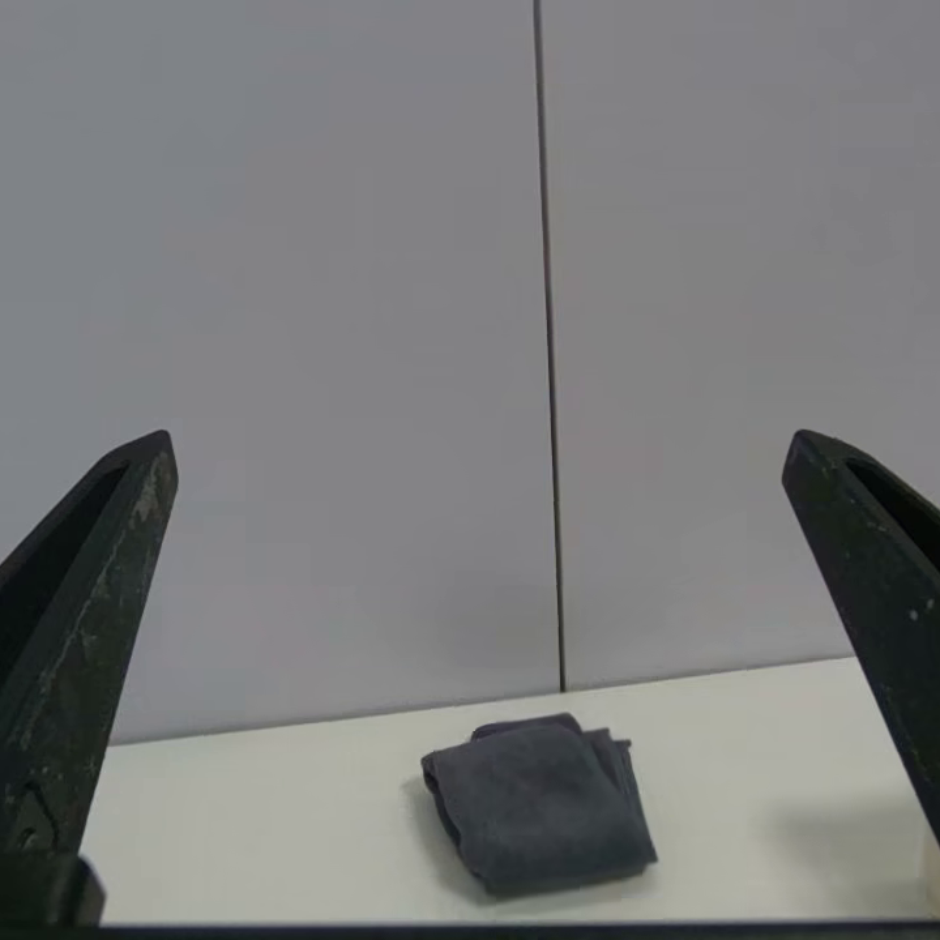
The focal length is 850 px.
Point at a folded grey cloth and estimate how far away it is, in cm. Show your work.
Pixel: (539, 799)
Opposite edges: (444, 828), (636, 782)
Size in the image = √((636 − 444)² + (828 − 782)²) = 197 px
Real size ≈ 11.7 cm
Distance = focal length × real size / size in the image = 850 × 11.7 / 197 = 50.5 cm
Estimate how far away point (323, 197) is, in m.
0.486
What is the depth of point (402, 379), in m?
0.528
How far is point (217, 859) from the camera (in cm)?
49.7
